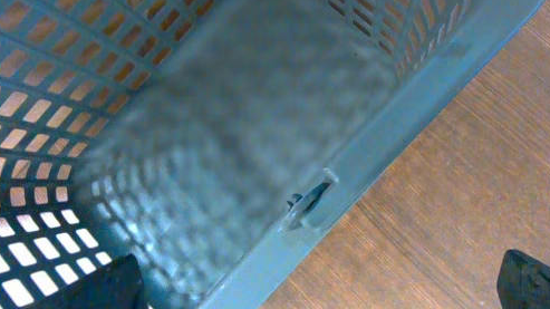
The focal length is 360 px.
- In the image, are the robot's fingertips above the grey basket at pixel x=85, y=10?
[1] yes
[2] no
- 2
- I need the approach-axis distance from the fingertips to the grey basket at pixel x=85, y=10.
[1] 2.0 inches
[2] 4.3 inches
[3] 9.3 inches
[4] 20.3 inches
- 3
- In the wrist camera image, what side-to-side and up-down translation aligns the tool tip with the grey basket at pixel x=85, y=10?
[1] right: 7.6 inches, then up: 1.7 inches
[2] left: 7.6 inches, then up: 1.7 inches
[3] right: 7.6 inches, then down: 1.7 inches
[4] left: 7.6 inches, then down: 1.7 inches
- 2
